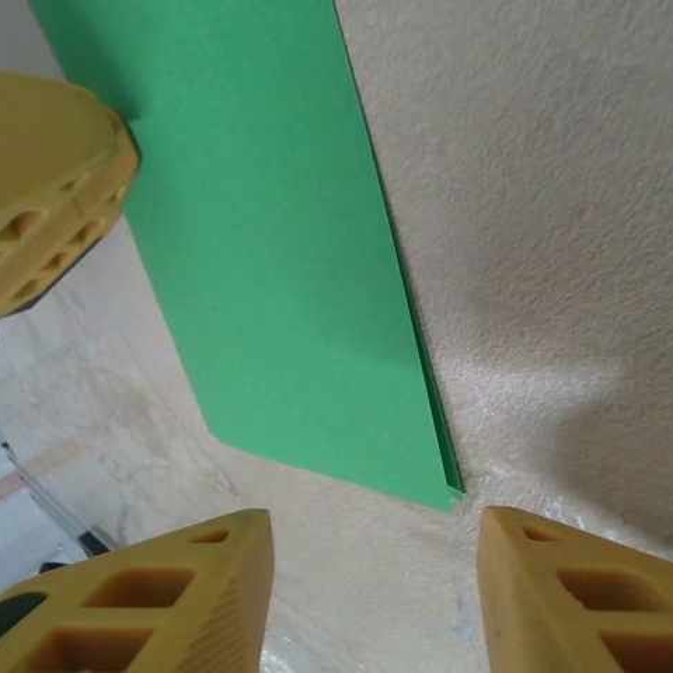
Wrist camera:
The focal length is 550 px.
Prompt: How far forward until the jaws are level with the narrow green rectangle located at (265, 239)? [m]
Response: 0.048 m.

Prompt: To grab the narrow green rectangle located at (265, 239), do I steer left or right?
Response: Left.

